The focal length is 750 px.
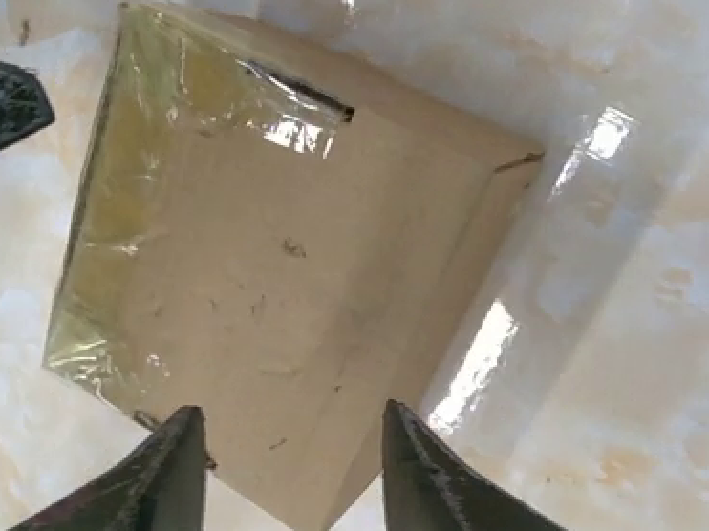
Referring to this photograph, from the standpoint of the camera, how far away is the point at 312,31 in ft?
0.783

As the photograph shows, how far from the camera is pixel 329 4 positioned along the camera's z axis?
0.770 feet

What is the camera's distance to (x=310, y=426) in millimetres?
199

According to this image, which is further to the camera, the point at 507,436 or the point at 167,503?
the point at 507,436

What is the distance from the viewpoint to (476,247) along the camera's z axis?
0.198 metres

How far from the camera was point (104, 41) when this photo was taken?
27.0cm

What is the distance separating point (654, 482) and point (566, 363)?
43 mm

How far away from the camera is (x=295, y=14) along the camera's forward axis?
9.43 inches

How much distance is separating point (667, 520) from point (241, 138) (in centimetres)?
16.5

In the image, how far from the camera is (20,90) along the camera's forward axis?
0.188 m

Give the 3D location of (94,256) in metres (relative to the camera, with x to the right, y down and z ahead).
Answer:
(-0.074, -0.002, 0.210)

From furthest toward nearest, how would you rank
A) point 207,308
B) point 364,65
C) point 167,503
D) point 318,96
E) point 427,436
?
1. point 364,65
2. point 207,308
3. point 318,96
4. point 427,436
5. point 167,503

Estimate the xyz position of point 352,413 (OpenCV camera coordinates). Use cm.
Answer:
(-0.1, 3.9, 19.6)

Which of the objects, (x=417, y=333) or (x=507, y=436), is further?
(x=507, y=436)

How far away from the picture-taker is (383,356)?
19.1 cm

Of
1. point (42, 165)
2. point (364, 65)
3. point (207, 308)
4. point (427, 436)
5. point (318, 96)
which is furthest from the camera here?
point (42, 165)

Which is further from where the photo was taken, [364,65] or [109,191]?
[364,65]

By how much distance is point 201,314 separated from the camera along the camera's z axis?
20.2cm

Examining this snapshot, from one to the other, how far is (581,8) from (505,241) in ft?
0.217

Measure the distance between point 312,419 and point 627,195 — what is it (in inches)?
4.16

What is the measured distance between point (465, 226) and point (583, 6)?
7.6cm

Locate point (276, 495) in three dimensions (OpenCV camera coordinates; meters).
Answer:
(-0.022, 0.065, 0.206)

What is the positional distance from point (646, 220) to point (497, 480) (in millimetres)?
93
